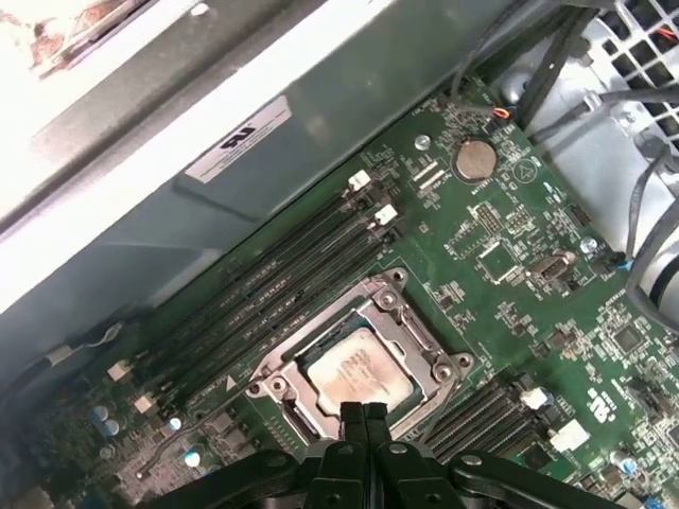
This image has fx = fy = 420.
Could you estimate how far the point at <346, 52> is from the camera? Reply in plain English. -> It's 4.0 in away.
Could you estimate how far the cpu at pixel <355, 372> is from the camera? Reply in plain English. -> It's 8.2 in away.
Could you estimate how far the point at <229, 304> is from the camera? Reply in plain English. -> It's 8.5 in away.
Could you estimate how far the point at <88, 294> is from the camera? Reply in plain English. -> It's 5.5 in away.
